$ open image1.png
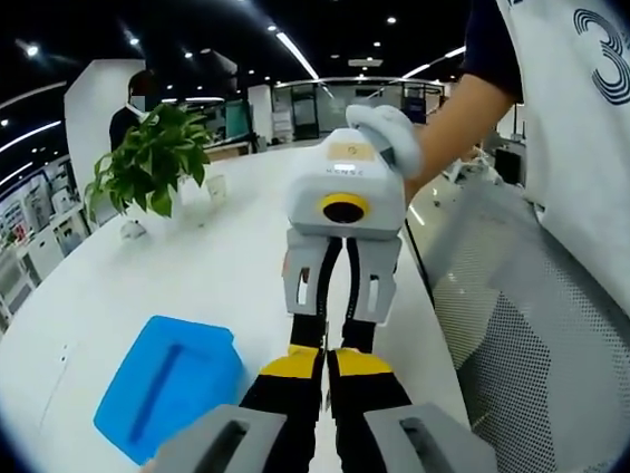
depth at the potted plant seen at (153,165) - 403 millimetres
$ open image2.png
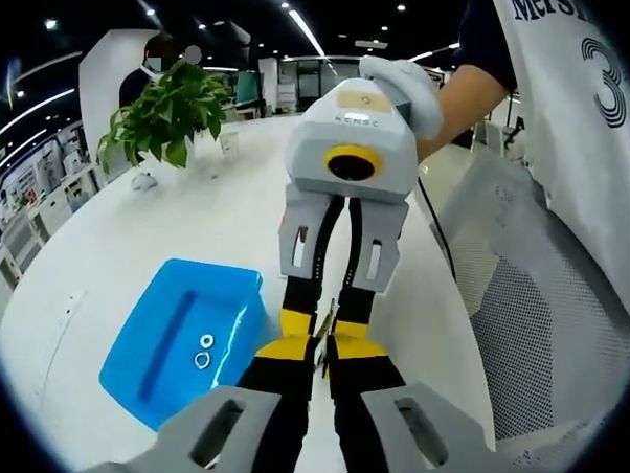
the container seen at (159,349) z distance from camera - 170 millimetres
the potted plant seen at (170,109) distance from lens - 332 millimetres
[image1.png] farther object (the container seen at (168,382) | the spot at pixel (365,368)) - the container seen at (168,382)
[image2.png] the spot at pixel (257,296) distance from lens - 198 millimetres
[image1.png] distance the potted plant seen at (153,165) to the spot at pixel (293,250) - 435 millimetres
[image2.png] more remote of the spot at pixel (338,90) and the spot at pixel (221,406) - the spot at pixel (338,90)
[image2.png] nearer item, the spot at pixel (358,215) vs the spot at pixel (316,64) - the spot at pixel (358,215)
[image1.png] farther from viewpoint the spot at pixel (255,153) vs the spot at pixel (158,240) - the spot at pixel (255,153)
